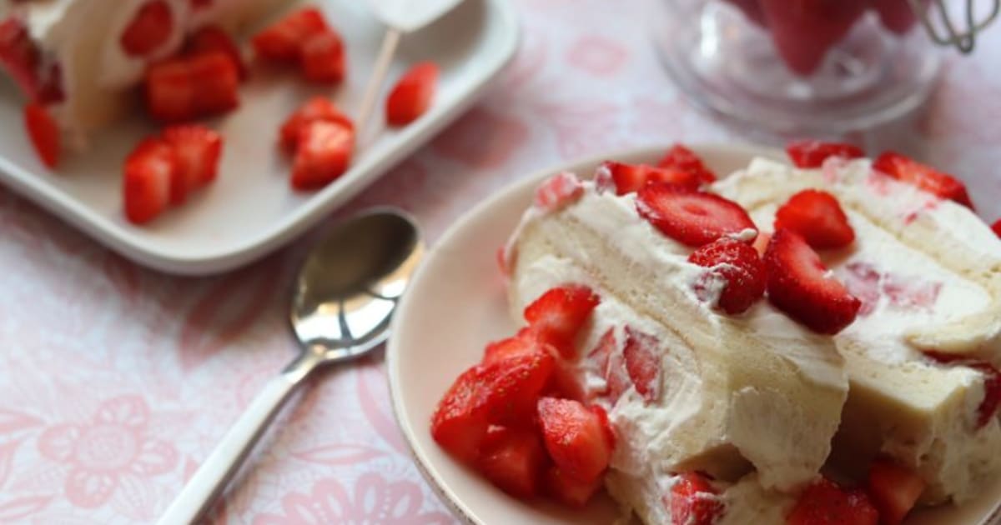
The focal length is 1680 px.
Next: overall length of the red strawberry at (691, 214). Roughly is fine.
3 centimeters
